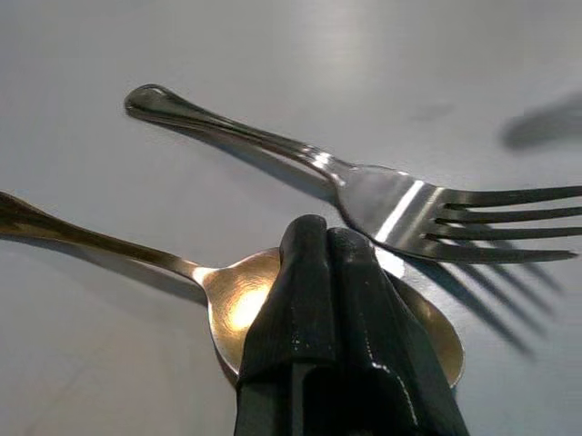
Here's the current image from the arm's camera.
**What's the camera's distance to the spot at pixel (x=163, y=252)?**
Measured from the camera, the spot at pixel (x=163, y=252) is 11.7 cm away.

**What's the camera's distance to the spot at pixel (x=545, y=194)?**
Measured from the camera, the spot at pixel (x=545, y=194) is 11.3 cm away.

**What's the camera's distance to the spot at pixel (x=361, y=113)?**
Measured from the camera, the spot at pixel (x=361, y=113) is 15.0 cm away.

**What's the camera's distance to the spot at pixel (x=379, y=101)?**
Measured from the camera, the spot at pixel (x=379, y=101) is 15.2 cm away.

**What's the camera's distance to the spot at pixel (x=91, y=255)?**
Measured from the camera, the spot at pixel (x=91, y=255) is 12.1 cm away.

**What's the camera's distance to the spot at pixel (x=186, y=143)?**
Measured from the camera, the spot at pixel (x=186, y=143) is 15.5 cm away.

